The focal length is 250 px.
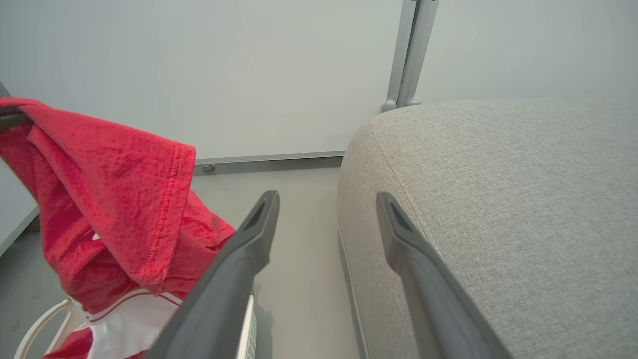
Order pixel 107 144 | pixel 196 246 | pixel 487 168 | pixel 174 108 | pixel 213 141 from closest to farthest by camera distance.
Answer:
pixel 107 144 → pixel 196 246 → pixel 487 168 → pixel 174 108 → pixel 213 141

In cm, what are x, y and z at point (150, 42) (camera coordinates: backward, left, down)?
(-52.5, 37.3, -30.5)

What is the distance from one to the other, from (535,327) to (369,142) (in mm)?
272

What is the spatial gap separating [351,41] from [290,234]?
491 mm

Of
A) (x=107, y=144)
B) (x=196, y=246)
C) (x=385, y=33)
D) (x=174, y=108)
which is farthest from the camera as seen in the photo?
(x=174, y=108)

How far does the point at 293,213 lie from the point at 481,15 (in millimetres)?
667

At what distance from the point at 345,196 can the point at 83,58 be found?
0.669m

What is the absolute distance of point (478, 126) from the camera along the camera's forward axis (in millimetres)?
319

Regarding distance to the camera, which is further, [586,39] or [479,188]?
[586,39]

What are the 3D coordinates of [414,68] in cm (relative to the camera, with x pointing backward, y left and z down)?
(-62.4, -24.8, -28.5)

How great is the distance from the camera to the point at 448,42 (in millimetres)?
588

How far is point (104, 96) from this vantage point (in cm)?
58.9

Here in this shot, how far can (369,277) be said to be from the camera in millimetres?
296

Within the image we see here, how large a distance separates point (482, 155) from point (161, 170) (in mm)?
321

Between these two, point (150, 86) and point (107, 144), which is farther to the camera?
point (150, 86)

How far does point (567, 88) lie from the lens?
68.2cm

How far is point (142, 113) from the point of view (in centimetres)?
62.9

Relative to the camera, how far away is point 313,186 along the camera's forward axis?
0.755 metres

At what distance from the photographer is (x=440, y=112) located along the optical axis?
363 millimetres

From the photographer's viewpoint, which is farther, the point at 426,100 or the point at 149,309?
the point at 426,100

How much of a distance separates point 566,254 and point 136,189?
12.97 inches

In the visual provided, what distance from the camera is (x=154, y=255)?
0.183 m

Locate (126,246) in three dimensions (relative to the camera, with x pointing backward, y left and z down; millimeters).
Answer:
(-171, 138, 48)
